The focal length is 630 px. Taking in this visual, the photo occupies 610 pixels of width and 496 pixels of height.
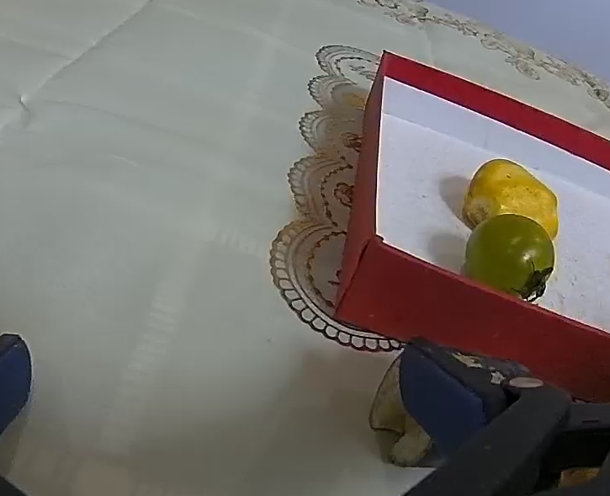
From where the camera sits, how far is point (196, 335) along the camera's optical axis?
0.18 metres

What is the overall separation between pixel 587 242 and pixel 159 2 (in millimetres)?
300

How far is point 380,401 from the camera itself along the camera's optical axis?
0.18 meters

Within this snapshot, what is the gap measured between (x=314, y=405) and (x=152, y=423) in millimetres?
48

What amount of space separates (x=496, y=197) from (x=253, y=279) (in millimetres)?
122

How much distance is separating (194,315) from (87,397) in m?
0.05

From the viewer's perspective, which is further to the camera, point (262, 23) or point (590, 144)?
point (262, 23)

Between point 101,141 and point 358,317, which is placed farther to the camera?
point 101,141

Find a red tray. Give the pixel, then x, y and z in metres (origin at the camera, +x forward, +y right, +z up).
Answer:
[543,334], at (0.196, 0.079, -0.029)

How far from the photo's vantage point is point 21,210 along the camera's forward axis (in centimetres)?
19.7

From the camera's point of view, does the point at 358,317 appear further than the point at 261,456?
Yes

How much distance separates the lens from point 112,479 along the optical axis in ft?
0.45

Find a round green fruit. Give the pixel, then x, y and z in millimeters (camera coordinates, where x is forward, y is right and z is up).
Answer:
(511, 256), at (224, 76, -4)

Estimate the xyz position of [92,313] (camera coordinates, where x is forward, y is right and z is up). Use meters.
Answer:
(0.175, -0.061, -0.020)

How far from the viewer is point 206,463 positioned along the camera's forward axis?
0.495 feet

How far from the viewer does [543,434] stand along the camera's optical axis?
0.287ft

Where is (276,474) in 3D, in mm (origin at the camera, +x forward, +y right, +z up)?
(155, -6, -58)

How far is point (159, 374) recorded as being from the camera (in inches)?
6.60

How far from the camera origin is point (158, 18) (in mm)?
362
